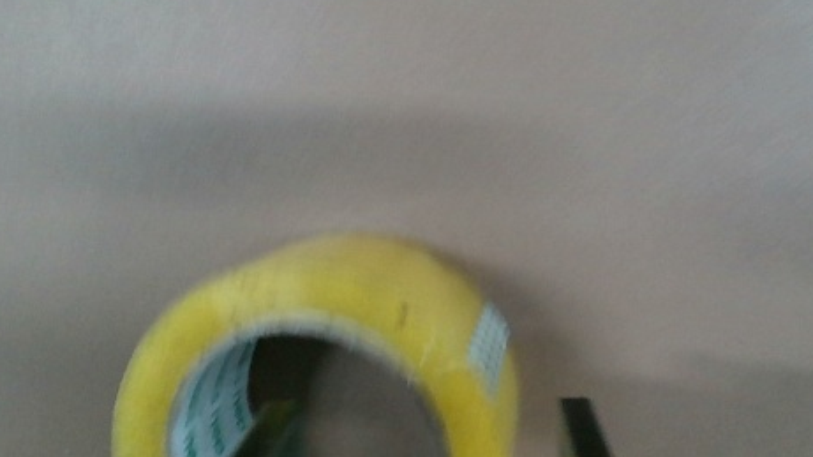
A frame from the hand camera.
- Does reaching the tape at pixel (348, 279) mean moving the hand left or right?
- left
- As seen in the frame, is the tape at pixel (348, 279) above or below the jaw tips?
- above
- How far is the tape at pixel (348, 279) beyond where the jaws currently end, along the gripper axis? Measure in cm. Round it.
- about 1 cm
